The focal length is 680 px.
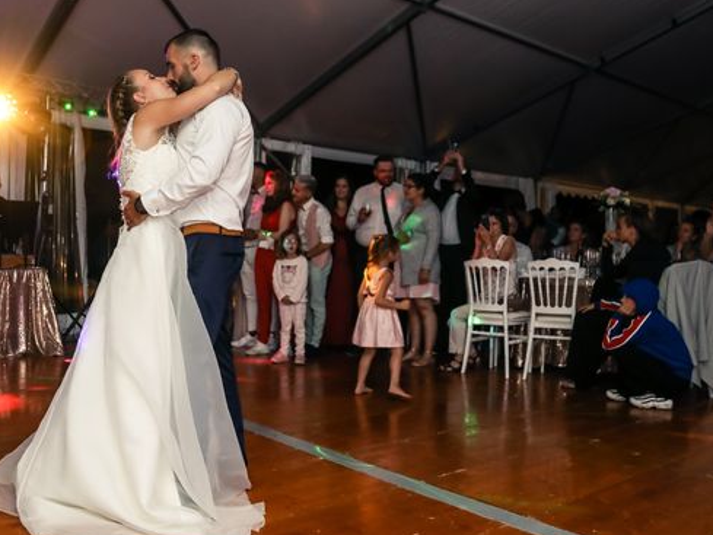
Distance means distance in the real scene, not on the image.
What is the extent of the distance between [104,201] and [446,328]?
3.91 m

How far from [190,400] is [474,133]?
7443 mm

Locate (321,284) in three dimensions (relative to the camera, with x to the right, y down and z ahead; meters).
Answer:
(-0.33, 0.16, 6.35)

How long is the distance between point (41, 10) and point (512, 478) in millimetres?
5475

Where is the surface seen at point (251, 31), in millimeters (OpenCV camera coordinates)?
(-995, -2240, 6472)

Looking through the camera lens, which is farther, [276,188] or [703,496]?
[276,188]

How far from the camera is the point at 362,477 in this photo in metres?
2.55

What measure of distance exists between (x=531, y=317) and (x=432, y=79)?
11.9ft

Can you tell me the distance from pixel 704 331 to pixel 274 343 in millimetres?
3768

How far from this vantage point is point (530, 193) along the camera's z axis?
35.5 ft

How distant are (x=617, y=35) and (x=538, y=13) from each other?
134cm

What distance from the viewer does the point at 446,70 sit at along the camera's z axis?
7642 millimetres

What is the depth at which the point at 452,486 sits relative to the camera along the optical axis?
2.45m

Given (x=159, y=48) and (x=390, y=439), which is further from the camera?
(x=159, y=48)

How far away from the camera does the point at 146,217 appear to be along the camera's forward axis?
2198mm

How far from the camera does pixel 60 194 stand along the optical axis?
6.88 metres

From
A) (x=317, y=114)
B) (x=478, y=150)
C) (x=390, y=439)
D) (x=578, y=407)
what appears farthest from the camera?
(x=478, y=150)

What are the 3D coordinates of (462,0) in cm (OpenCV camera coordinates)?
(104, -261, 665)

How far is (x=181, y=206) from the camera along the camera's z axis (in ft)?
7.34

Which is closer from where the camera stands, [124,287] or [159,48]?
[124,287]

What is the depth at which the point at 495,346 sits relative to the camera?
5750 mm

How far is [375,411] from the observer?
3.78m

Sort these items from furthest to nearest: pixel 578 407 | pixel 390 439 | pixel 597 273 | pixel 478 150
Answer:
pixel 478 150
pixel 597 273
pixel 578 407
pixel 390 439
